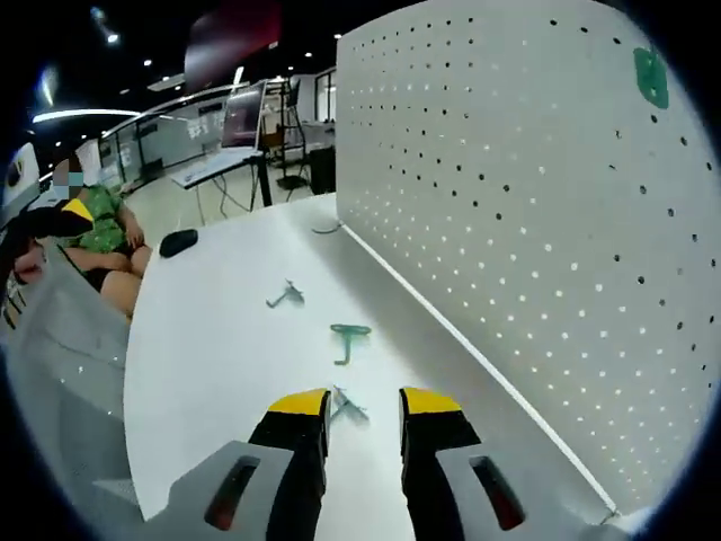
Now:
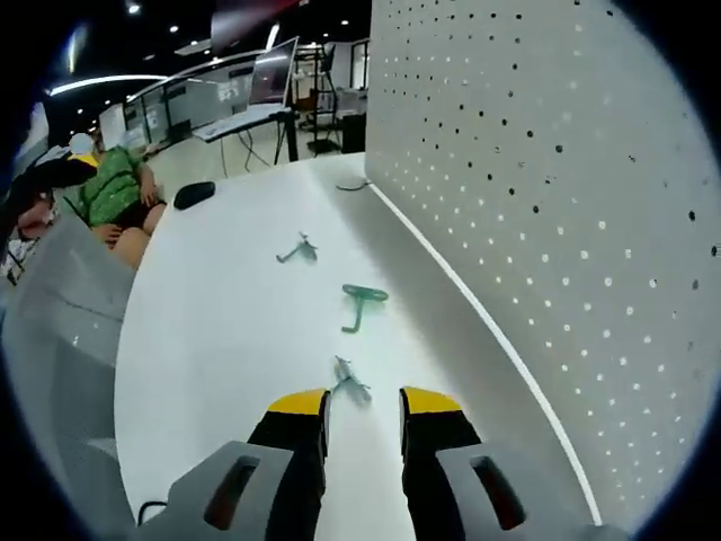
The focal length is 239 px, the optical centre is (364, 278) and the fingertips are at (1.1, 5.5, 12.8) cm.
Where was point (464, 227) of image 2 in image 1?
[432, 261]
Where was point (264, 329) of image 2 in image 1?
[263, 369]
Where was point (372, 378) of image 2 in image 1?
[367, 402]
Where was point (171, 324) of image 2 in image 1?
[174, 370]
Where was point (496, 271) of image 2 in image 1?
[462, 296]
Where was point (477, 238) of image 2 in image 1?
[443, 270]
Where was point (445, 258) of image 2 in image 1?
[419, 291]
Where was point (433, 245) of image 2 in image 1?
[406, 279]
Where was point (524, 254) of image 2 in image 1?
[486, 280]
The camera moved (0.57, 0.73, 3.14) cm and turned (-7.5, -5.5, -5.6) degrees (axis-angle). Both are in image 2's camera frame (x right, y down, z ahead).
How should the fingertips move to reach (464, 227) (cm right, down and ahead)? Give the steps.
Same point in image 1: (432, 261)
Lens distortion: small
Corrected for the turn = (432, 261) rotated by (7.5, 5.5, 5.6) degrees = (462, 236)
Shift in y = 236 - 227 = 9 px, too small to triangulate
Depth by eye ≈ 22.0 cm
Right of the camera ≈ 10.1 cm
Down from the camera ≈ -5.2 cm
Offset = (right, down, depth) - fingertips = (10.1, -5.2, 22.0) - (1.1, 5.5, 12.8) = (9.0, -10.7, 9.2) cm
Would closing now pinch that exact spot? no
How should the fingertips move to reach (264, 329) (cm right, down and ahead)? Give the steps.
Same point in image 1: (263, 369)
Lens distortion: too large to triangulate
Depth by eye ≈ 20.6 cm
Right of the camera ≈ -9.4 cm
Down from the camera ≈ 4.8 cm
Offset = (right, down, depth) - fingertips = (-9.4, 4.8, 20.6) - (1.1, 5.5, 12.8) = (-10.5, -0.7, 7.8) cm
Would closing now pinch that exact spot? no
